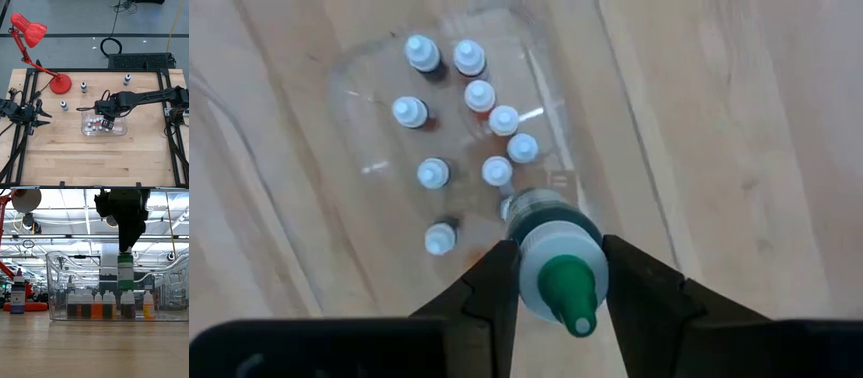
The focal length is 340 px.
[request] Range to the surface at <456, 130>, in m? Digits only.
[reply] 0.246
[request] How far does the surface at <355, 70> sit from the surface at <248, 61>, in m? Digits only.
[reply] 0.070
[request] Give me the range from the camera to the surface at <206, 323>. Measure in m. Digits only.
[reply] 0.244
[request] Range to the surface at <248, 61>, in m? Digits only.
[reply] 0.229
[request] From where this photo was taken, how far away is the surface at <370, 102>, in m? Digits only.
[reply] 0.239
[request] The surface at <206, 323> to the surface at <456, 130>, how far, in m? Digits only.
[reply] 0.228
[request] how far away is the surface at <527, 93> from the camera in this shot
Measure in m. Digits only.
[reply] 0.249
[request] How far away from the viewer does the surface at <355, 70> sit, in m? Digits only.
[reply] 0.235
